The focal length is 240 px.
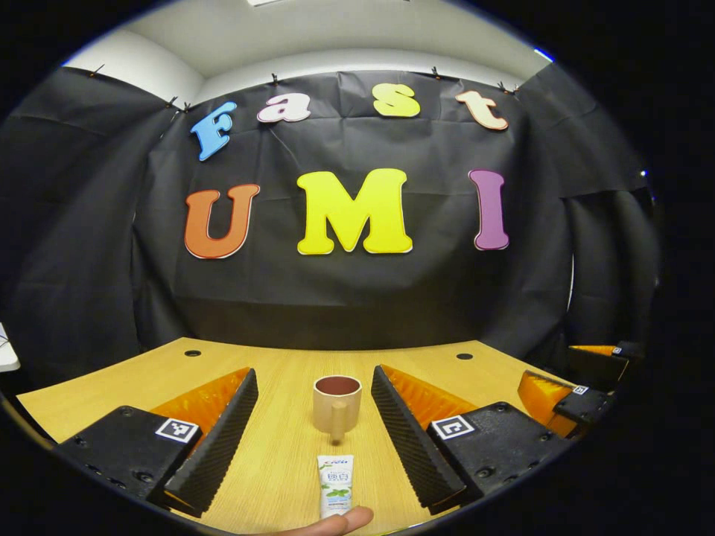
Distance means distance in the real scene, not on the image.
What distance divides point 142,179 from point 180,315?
66.7 centimetres

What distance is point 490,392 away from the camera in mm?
355

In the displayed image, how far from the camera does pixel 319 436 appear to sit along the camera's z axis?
0.834ft

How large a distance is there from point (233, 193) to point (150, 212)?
14.40 inches

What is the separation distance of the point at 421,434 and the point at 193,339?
763 millimetres

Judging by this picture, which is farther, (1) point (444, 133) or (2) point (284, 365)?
(1) point (444, 133)

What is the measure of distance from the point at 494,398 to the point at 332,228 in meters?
0.599

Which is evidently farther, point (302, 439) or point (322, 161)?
point (322, 161)

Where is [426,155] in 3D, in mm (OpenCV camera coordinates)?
(239, -412, 676)

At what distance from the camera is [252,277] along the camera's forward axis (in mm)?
608

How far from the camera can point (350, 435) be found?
0.859ft

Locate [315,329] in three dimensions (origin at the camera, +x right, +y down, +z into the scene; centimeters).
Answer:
(-11.0, 18.9, 61.5)

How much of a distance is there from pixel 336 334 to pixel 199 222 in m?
0.573

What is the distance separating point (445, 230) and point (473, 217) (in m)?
0.114

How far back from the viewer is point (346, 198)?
636 mm

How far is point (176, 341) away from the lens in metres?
0.535

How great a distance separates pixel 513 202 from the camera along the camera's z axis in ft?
2.169

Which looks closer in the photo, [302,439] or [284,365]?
[302,439]

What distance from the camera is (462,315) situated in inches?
26.30

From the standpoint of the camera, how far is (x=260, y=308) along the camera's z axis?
0.599 m

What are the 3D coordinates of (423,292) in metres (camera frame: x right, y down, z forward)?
(0.184, 0.074, 0.641)
